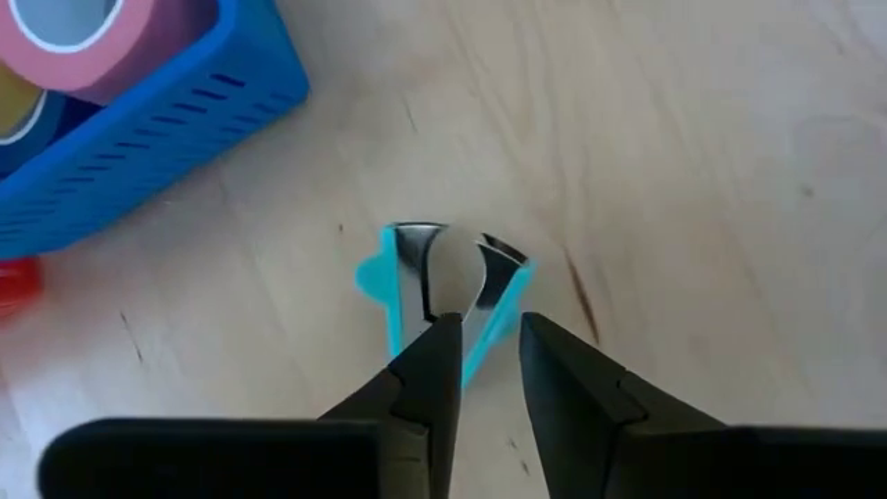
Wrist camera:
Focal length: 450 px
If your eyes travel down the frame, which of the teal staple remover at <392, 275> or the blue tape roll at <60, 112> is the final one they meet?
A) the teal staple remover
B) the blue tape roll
A) the teal staple remover
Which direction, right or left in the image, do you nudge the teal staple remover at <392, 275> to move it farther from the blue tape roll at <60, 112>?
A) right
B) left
A) right
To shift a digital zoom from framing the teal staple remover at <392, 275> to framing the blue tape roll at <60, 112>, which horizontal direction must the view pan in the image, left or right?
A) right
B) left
B) left
